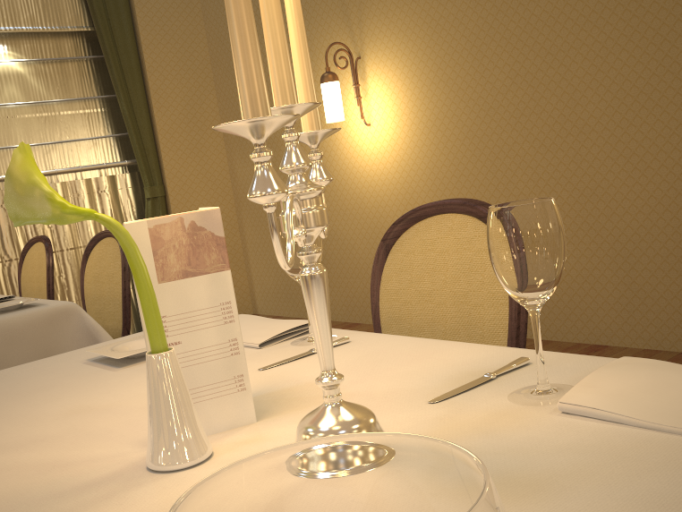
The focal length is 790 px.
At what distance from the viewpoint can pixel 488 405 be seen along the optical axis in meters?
0.93

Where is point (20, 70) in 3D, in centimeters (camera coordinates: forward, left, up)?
(552, 222, 129)

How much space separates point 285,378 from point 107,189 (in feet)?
16.3

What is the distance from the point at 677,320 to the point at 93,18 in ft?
14.3

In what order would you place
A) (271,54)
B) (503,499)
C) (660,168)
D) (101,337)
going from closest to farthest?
(503,499)
(271,54)
(101,337)
(660,168)

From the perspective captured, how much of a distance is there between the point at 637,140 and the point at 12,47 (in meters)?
4.17

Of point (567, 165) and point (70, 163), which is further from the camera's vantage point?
point (70, 163)

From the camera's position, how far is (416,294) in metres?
1.72

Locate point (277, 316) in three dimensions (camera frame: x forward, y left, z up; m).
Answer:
(6.11, 0.49, -0.47)

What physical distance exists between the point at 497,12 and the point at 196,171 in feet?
9.39

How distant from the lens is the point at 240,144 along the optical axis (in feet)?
20.0

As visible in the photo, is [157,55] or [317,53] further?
[157,55]

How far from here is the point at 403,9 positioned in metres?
4.52

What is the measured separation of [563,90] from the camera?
382 cm

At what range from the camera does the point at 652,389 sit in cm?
83

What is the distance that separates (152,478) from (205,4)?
573cm

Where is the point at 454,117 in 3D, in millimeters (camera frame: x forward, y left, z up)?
(4380, -620, 757)

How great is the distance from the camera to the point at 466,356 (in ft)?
3.80

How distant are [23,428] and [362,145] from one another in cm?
403

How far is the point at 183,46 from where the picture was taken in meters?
6.04

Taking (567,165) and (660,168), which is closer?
(660,168)

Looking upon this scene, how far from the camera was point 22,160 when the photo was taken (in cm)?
81

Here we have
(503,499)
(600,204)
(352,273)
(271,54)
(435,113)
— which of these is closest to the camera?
(503,499)
